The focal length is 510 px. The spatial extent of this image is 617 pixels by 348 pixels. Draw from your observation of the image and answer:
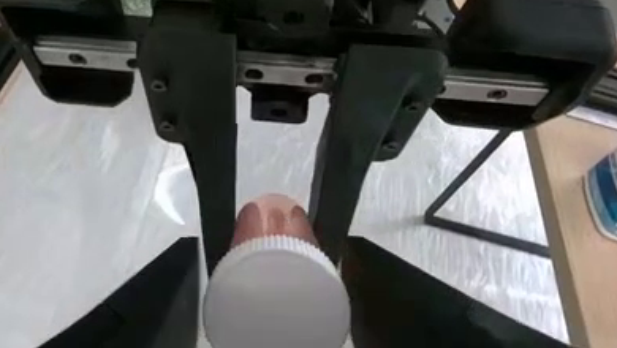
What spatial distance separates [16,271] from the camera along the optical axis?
34.1 centimetres

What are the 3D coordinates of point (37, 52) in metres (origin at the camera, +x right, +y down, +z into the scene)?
(-0.091, -0.041, 0.163)

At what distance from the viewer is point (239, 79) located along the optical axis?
0.567 ft

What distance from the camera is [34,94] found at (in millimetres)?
440

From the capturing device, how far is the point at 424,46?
14.9cm

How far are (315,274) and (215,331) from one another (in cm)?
1.7

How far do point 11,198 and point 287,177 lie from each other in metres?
0.231

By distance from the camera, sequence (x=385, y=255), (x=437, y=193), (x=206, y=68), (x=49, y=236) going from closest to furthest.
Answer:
1. (x=385, y=255)
2. (x=206, y=68)
3. (x=49, y=236)
4. (x=437, y=193)

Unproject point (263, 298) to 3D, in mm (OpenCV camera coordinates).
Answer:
(-7, 18, 76)

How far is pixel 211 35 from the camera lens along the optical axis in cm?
13.8

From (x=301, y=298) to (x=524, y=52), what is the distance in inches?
4.69

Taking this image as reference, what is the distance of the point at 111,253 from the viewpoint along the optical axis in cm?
37.1

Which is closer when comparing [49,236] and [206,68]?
[206,68]

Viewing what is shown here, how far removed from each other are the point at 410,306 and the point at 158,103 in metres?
0.101

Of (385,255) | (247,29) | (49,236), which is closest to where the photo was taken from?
(385,255)

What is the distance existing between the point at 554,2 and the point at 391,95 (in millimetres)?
61

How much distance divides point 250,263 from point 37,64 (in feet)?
0.440

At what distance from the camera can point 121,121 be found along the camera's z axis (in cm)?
45.1

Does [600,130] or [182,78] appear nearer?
[182,78]

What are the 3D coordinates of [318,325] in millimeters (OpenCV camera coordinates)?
(1, 23, 78)

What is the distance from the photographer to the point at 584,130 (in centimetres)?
37.1

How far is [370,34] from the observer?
6.09 inches

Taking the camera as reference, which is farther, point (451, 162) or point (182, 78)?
point (451, 162)
